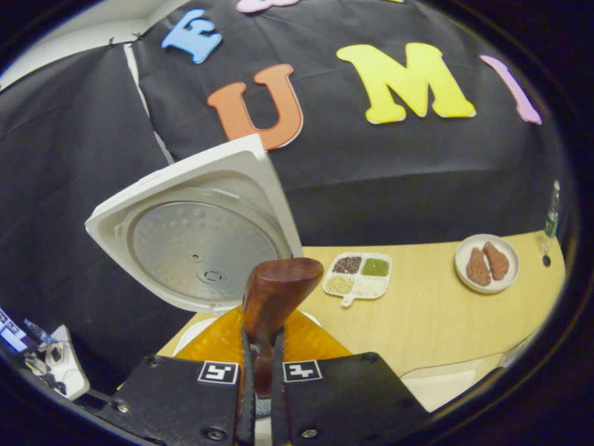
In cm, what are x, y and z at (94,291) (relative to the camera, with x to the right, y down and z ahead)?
(-88.6, 36.3, 57.5)

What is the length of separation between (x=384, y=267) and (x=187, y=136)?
78.7cm

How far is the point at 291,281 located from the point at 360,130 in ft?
1.967

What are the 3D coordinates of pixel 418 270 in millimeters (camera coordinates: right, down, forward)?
(315, 132, 463)

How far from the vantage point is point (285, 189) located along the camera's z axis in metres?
0.694

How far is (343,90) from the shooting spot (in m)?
0.495

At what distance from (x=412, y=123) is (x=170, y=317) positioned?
141.1 centimetres

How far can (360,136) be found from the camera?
1.807 ft

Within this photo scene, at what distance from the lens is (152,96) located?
46.8 cm

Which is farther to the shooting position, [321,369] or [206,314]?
[206,314]

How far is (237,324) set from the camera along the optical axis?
0.349 ft

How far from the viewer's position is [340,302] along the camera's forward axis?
0.453 meters

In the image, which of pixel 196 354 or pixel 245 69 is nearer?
pixel 196 354

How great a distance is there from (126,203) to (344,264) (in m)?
0.522

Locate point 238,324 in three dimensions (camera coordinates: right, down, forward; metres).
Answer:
(-0.031, 0.067, 0.106)

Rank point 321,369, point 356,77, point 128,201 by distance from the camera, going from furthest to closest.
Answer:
point 356,77, point 128,201, point 321,369

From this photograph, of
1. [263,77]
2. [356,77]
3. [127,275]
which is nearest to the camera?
[356,77]

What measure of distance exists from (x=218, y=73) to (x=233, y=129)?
246 millimetres

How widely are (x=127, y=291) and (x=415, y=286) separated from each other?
3.819ft

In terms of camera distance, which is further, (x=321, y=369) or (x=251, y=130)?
(x=251, y=130)

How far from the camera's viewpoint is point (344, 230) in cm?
70.0

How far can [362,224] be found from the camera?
67.1 cm

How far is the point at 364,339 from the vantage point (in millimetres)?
343
